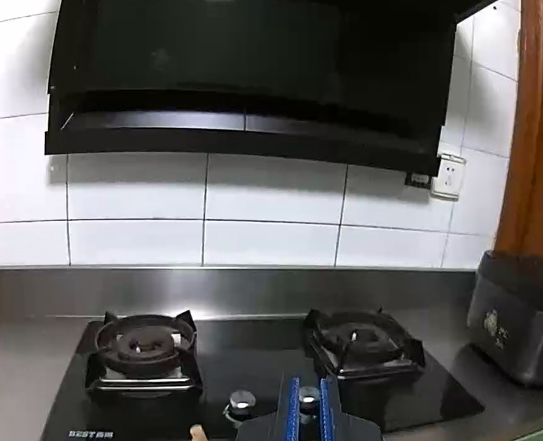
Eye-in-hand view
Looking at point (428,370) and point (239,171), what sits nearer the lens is point (428,370).
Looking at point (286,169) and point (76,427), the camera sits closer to point (76,427).
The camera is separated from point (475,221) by 40.4 inches.
